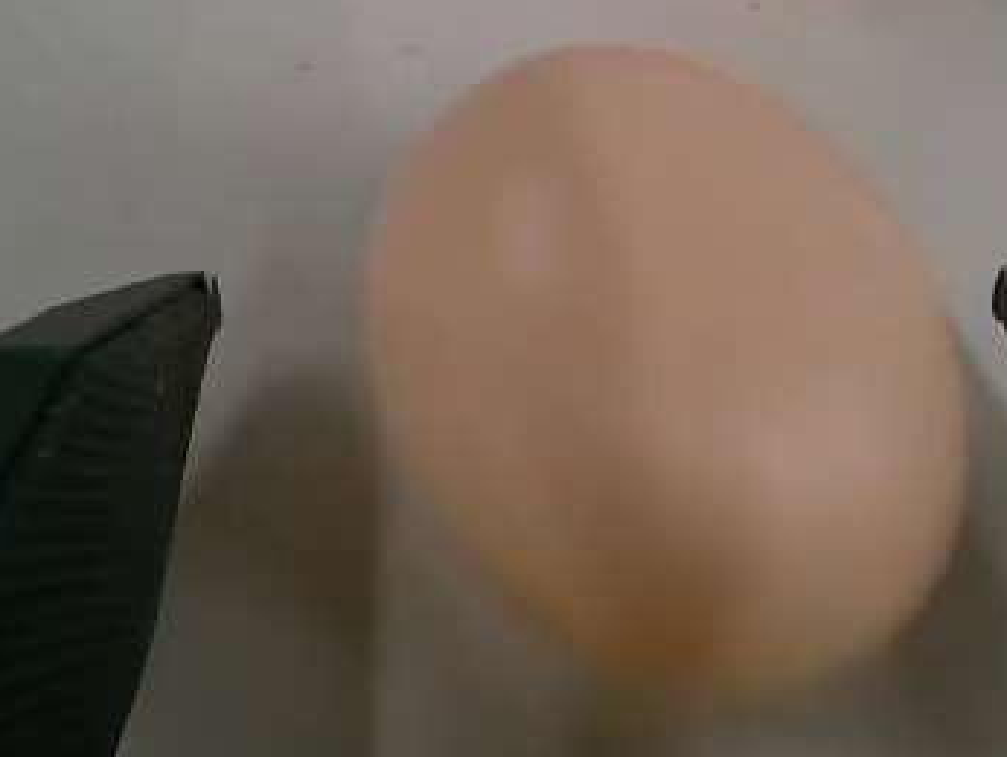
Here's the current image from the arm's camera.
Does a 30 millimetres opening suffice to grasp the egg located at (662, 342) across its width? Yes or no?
No.
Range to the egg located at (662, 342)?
The camera sees the egg located at (662, 342) at a depth of 78 millimetres.
